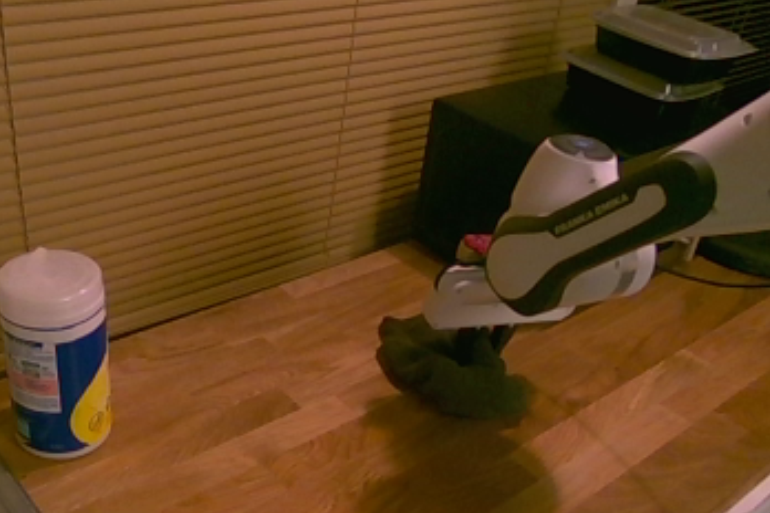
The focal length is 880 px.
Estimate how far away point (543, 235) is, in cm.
81.8
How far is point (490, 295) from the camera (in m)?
1.025
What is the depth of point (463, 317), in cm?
103.6
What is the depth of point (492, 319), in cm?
105.4
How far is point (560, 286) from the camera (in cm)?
82.3
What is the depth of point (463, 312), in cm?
103.1
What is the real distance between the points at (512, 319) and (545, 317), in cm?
4.7
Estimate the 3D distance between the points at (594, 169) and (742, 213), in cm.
21.0
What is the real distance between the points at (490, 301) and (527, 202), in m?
0.143
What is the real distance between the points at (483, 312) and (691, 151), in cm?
36.9
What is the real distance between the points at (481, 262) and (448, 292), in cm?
5.1
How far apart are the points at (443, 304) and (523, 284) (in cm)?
17.8
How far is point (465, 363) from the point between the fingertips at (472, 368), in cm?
3.1
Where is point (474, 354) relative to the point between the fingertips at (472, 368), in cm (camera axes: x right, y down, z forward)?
-0.5, -1.9, -4.0
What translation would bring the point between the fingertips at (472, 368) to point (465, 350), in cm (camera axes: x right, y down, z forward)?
-1.5, -2.4, -3.5
